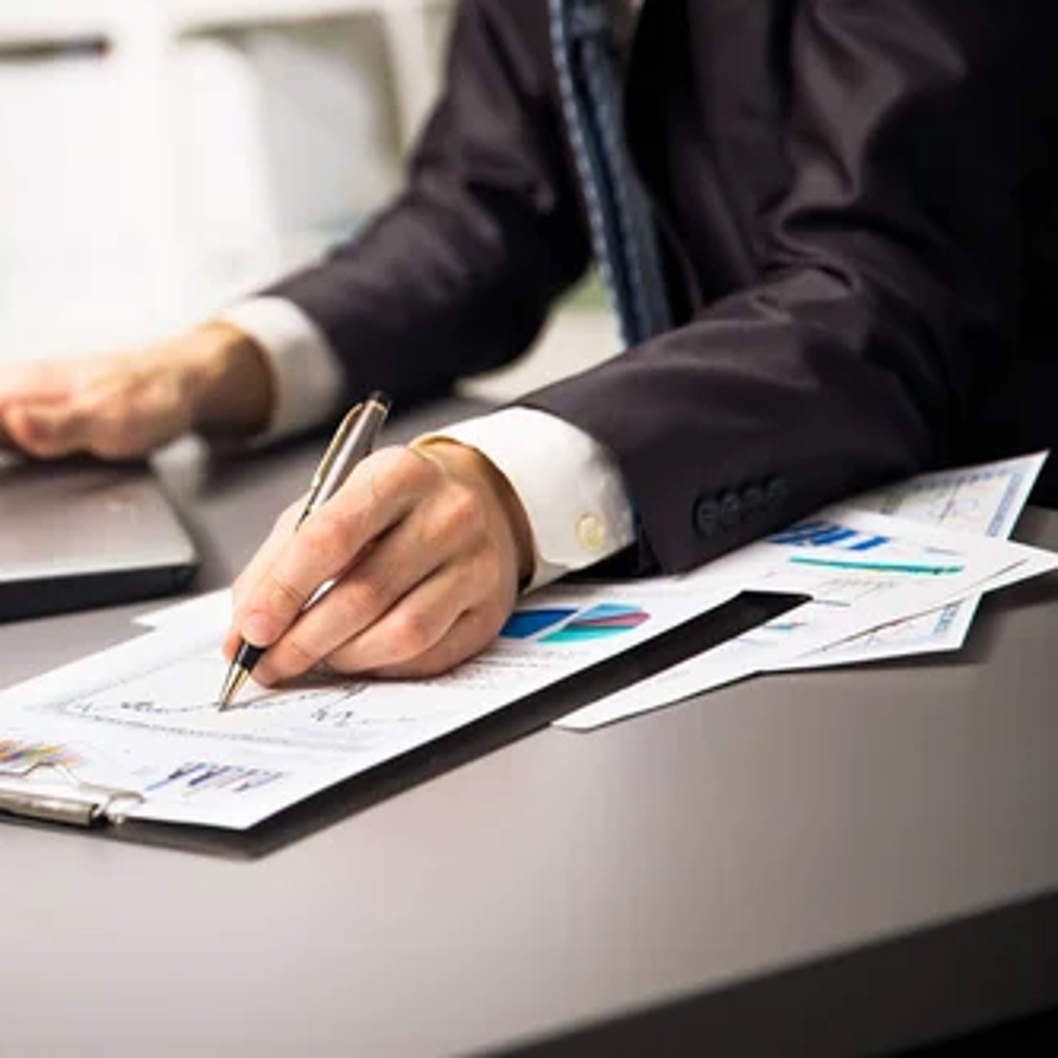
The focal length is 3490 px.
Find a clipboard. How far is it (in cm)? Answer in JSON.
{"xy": [312, 811], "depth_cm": 102.9}
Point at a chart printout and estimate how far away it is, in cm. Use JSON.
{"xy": [262, 732], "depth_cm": 108.3}
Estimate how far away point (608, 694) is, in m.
1.09
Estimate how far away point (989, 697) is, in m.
1.06
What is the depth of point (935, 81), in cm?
124.8
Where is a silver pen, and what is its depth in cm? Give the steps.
Pixel: (319, 494)
Opposite edges: (220, 706), (376, 392)
Apparent size = √((376 − 220)² + (706 − 392)²) = 351 px
True size ≈ 11.9 cm
Depth = focal length × true size ÷ apparent size = 3490 × 11.9 ÷ 351 = 118.3 cm
